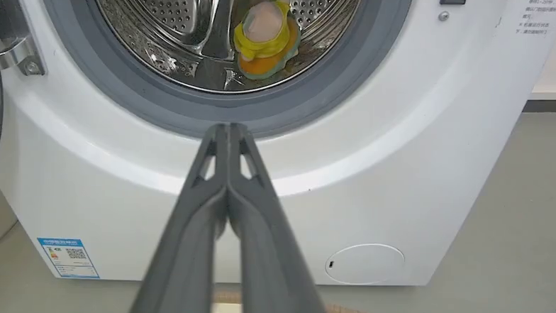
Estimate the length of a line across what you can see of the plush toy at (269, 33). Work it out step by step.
Real size ≈ 12.2 cm
Edge pixels: (234, 35), (298, 32)
Size in pixels = √((298 − 234)² + (35 − 32)²) = 64 px
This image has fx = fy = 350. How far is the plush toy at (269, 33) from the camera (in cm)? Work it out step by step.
Depth = focal length × real size ÷ size in pixels = 350 × 12.2 ÷ 64 = 66.7 cm
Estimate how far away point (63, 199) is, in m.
0.456
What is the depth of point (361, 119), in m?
0.384
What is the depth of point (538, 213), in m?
0.676
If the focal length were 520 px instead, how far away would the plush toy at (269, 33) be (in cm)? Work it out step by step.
Depth = focal length × real size ÷ size in pixels = 520 × 12.2 ÷ 64 = 99.1 cm
